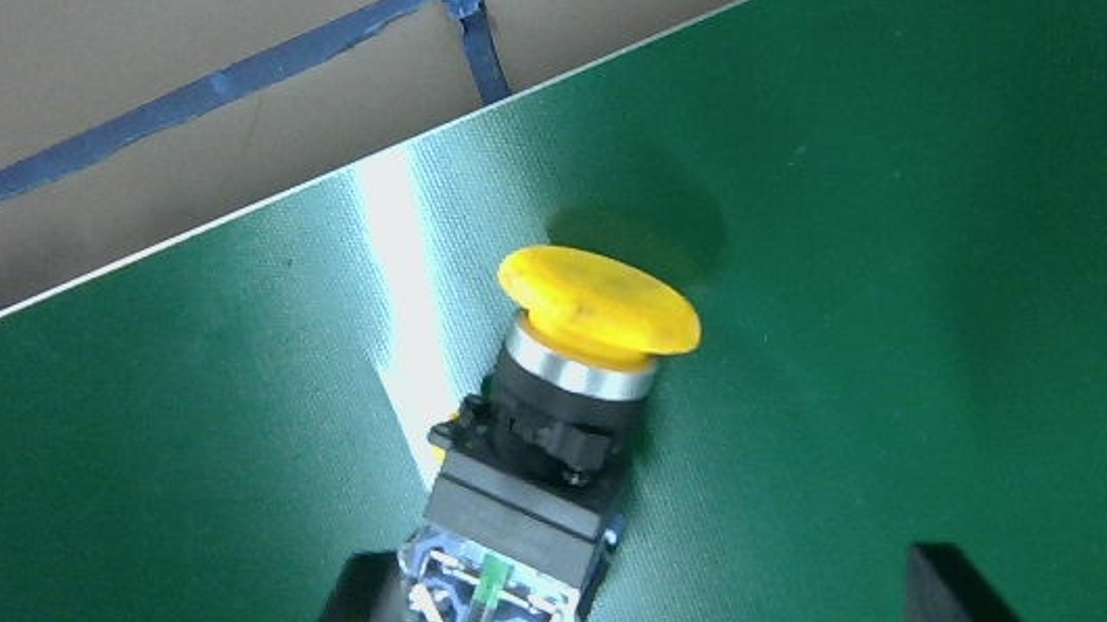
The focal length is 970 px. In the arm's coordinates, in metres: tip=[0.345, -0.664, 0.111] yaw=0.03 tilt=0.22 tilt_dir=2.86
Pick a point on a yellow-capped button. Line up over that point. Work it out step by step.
Yellow-capped button: pixel (594, 307)
Where the gripper would land: (675, 513)
Gap right in the image ~ -0.013 m
Gap up in the image ~ 0.043 m
Image right, in the arm's axes = (cos(yaw), sin(yaw)) = (cos(0.03), sin(0.03)) = (1.000, 0.030)
Image up, in the arm's axes = (-sin(yaw), cos(yaw)) = (-0.030, 1.000)
Move = gap right * image right + gap up * image up = -0.013 * (1.000, 0.030) + 0.043 * (-0.030, 1.000) = (-0.014, 0.043) m
Target = tip + move = (0.345, -0.664) + (-0.014, 0.043) = (0.331, -0.621) m
Length of the move = sqrt((-0.014)**2 + 0.043**2) = 0.045 m
Lined up before moving (within 0.02 m)? 0.045 >= 0.02, so no
